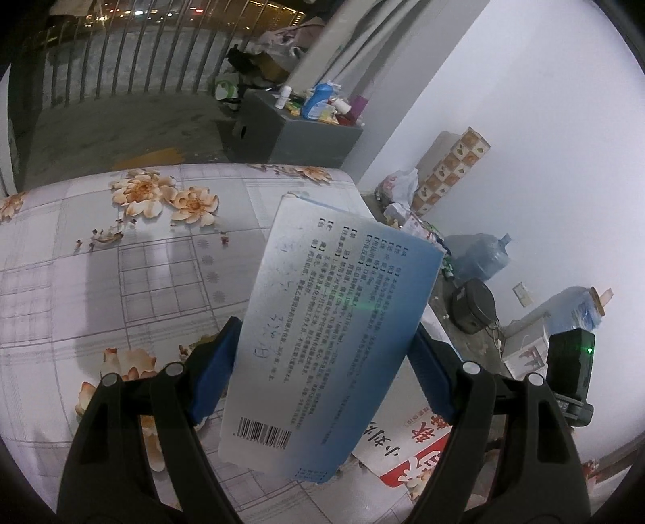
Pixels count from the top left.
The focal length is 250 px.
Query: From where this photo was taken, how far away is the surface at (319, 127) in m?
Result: 0.990 m
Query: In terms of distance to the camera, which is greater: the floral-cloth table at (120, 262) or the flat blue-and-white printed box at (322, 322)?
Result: The floral-cloth table
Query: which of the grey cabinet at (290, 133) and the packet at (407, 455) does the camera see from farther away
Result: The grey cabinet
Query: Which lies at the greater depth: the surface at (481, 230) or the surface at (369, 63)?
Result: The surface at (481, 230)
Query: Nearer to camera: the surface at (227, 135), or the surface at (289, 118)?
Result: The surface at (289, 118)
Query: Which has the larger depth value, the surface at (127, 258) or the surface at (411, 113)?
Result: The surface at (411, 113)
